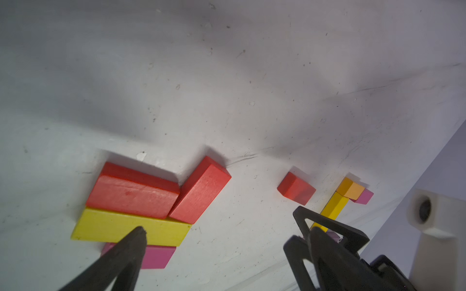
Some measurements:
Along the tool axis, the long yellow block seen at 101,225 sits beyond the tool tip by 2cm.
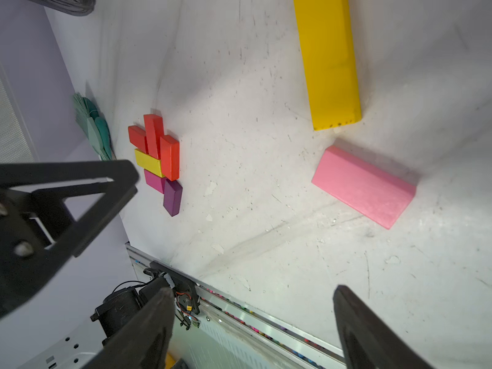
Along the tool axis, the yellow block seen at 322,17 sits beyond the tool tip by 10cm.
